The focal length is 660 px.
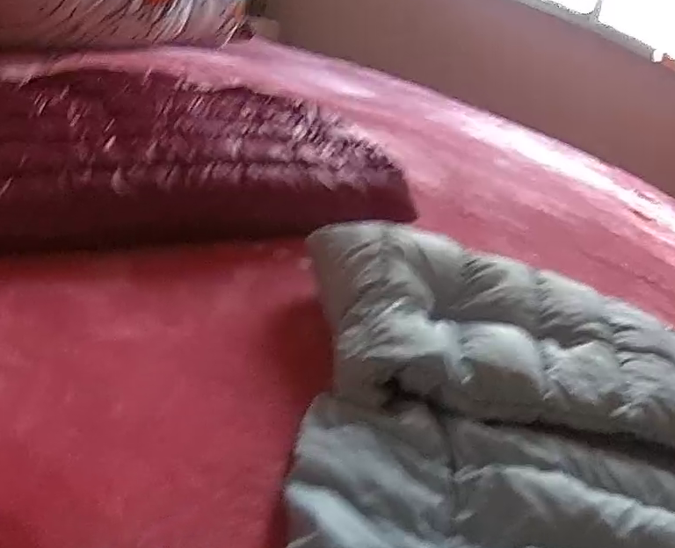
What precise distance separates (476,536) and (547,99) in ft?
7.872

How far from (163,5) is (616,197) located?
81.0cm

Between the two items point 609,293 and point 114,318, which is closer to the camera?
point 114,318

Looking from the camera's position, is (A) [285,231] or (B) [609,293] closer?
(A) [285,231]

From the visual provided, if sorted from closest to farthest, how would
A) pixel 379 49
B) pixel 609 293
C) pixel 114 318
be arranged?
pixel 114 318 < pixel 609 293 < pixel 379 49

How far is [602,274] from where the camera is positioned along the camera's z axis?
0.617m

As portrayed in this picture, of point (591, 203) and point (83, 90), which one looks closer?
point (83, 90)

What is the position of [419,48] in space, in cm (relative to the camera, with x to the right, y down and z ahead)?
(31.1, -87.0, 238.8)

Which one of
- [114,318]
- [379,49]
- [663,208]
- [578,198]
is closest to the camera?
[114,318]

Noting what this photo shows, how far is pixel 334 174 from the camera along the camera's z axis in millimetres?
501

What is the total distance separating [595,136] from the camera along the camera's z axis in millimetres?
2369

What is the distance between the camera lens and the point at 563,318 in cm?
35.0

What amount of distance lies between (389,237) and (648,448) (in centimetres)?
18.4

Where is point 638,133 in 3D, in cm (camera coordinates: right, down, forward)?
(115.0, -59.5, 232.7)

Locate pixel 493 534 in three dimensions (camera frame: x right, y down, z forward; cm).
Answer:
(5.9, 9.3, 22.2)

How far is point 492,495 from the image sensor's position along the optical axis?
0.779 feet

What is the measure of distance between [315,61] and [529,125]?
4.072ft

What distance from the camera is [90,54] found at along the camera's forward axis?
0.890 meters

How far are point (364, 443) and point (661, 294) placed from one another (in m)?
0.508

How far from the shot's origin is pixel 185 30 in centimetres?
107.6

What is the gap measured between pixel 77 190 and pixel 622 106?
2.391m

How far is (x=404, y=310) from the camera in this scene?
12.73 inches

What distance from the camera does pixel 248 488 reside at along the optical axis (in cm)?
23.2
